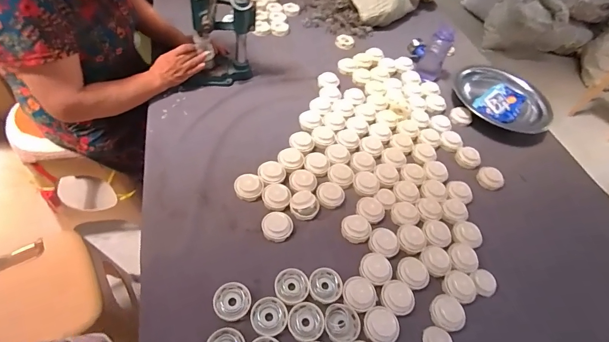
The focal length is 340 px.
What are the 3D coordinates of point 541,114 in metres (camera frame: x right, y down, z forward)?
(0.646, -0.153, 0.922)

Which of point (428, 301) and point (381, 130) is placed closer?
point (428, 301)

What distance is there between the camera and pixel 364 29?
113.9cm

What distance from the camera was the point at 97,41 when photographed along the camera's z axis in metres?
0.740

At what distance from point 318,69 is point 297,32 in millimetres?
193

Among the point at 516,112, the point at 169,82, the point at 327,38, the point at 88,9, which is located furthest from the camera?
the point at 327,38

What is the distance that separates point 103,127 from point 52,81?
7.61 inches

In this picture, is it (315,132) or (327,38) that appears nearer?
(315,132)

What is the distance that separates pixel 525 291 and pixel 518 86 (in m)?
0.603

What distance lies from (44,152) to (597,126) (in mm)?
2435

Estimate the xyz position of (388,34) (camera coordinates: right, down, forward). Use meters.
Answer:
(0.294, -0.482, 1.190)

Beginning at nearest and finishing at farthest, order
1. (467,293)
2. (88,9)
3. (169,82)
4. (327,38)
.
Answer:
(467,293) → (88,9) → (169,82) → (327,38)

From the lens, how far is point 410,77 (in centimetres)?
100.4

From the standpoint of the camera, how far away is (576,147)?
5.677 ft

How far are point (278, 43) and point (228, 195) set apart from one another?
573 mm

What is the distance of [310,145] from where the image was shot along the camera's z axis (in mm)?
798

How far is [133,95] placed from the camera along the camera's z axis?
30.86 inches

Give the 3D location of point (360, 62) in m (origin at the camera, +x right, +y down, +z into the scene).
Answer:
(0.168, -0.329, 1.021)

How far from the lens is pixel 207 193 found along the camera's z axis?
70.6cm

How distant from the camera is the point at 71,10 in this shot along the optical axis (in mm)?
668

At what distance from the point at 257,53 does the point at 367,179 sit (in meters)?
0.523

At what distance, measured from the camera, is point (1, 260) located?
779mm

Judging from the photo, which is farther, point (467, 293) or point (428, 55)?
point (428, 55)
